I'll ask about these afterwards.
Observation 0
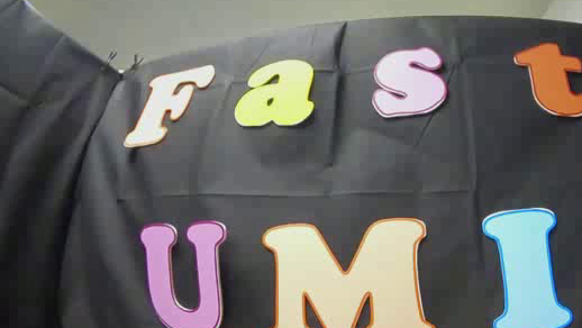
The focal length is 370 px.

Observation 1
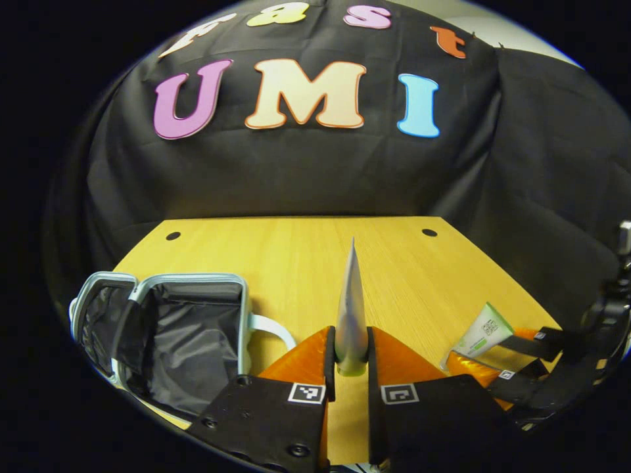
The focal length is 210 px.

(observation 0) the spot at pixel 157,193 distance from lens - 957 mm
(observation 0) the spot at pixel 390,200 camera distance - 759 mm
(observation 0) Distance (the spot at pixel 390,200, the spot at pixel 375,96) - 324 mm
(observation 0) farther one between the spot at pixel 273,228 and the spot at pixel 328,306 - the spot at pixel 273,228
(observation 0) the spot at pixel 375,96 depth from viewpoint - 899 mm
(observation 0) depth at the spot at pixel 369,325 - 643 mm
